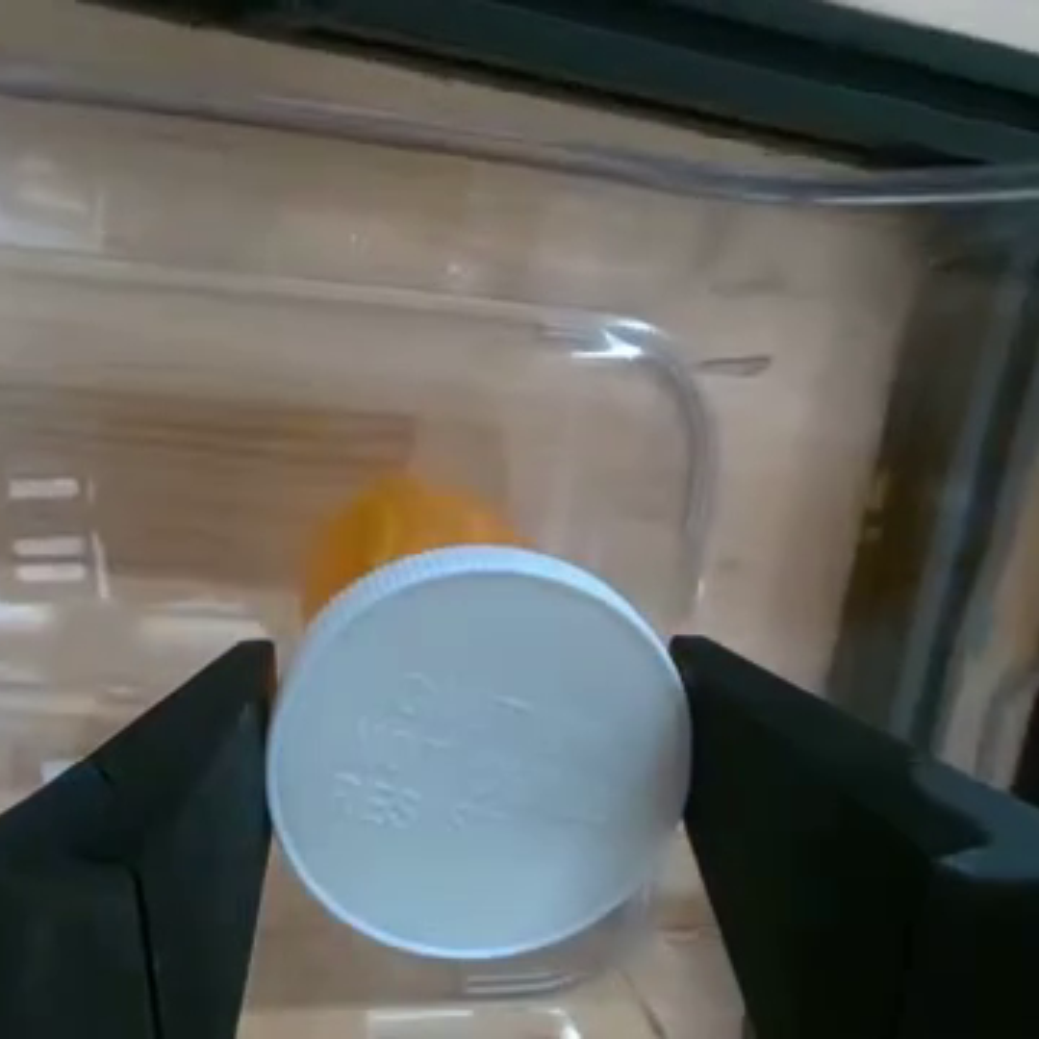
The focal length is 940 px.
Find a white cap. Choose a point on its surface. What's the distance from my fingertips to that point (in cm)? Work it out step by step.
Where the fingertips would meet: pixel (485, 677), depth ≈ 10.9 cm
White cap: pixel (477, 754), depth ≈ 9.2 cm
Ahead = object depth − fingertip depth = 9.2 − 10.9 = -1.7 cm
Right of the fingertips ≈ -0.2 cm
Down from the fingertips ≈ 0.5 cm
Distance = √(ahead² + right² + down²) = √((-1.7)² + (-0.2)² + 0.5²) = 1.8 cm
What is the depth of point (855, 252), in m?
0.180
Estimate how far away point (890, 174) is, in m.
0.173
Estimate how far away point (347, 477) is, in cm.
17.5
